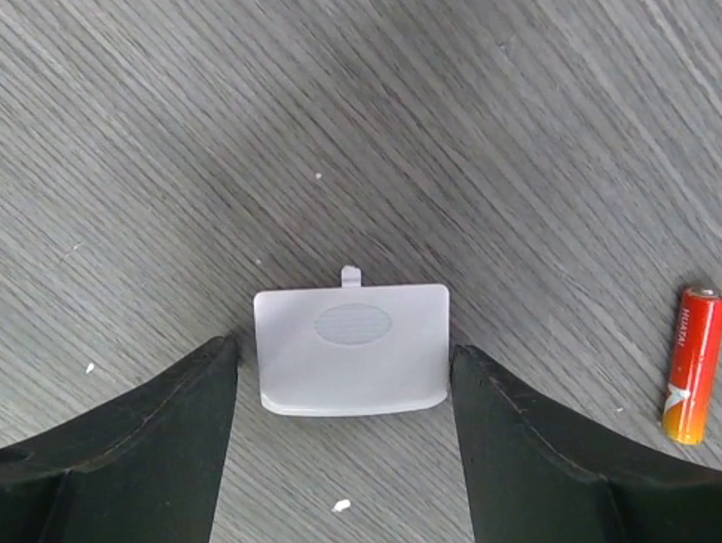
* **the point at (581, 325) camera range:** 6.1 inches.
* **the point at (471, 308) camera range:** 5.9 inches.
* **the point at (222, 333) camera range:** 5.9 inches.
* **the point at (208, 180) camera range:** 5.4 inches.
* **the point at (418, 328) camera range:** 5.8 inches.
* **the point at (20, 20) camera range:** 4.8 inches.
